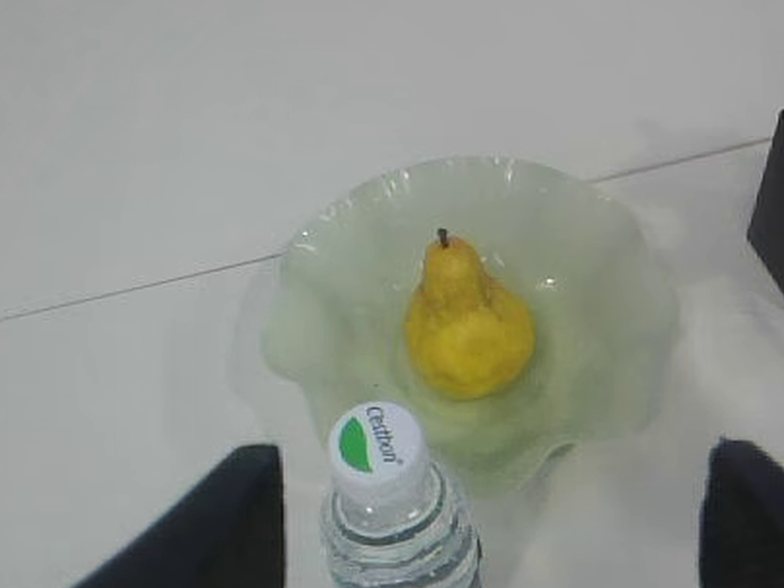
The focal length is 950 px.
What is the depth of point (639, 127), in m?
0.666
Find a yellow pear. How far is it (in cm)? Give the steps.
Location: (466, 325)
Edge pixels: (420, 285), (513, 378)
Apparent size = sqrt((513 - 420)**2 + (378 - 285)**2) = 132 px
Physical size ~ 6.9 cm
Distance = focal length * physical size / apparent size = 950 * 6.9 / 132 = 49.7 cm
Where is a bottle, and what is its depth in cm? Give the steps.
Location: (398, 532)
Edge pixels: (330, 566), (467, 516)
Apparent size = sqrt((467 - 330)**2 + (566 - 516)**2) = 146 px
Physical size ~ 5.3 cm
Distance = focal length * physical size / apparent size = 950 * 5.3 / 146 = 34.5 cm
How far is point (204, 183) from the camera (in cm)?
64.9
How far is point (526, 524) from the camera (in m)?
0.481
